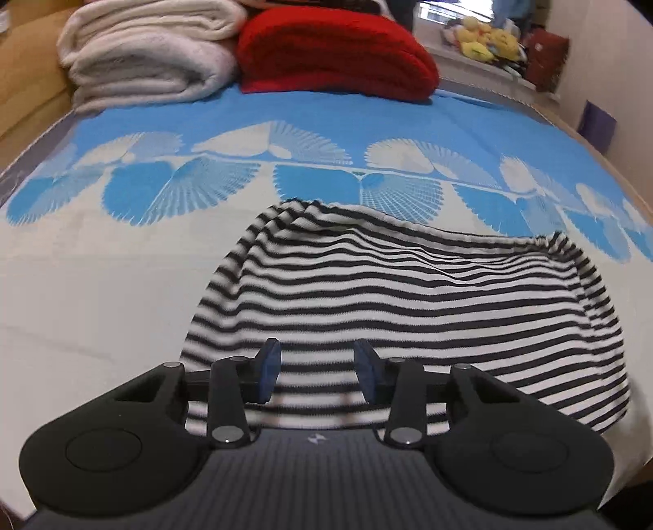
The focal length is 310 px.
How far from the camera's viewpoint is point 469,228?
398 mm

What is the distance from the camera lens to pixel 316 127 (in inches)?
22.86

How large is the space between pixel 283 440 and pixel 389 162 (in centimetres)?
52.6

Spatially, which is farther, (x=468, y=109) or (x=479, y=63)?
(x=479, y=63)

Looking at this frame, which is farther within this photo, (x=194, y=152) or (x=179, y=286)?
(x=194, y=152)

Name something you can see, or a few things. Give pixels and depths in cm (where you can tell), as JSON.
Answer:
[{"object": "striped garment", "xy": [408, 309]}, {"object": "plush toys", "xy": [485, 39], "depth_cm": 101.3}]

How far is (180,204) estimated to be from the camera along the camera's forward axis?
15.24 inches

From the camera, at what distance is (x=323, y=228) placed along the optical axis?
0.314 m

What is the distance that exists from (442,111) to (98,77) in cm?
105.2

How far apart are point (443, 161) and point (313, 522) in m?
0.620

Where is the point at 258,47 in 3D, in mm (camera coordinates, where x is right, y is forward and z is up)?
(-158, 623, 579)

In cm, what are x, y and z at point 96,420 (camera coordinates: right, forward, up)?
(-5.4, 5.2, -3.6)

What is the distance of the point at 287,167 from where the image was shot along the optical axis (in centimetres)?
46.6

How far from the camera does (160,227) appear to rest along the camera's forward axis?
35.5cm

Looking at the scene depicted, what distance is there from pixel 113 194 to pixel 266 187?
255 mm

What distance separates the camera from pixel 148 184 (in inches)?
16.32

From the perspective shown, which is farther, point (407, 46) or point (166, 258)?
point (407, 46)

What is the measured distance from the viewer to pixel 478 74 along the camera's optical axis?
42.33 inches
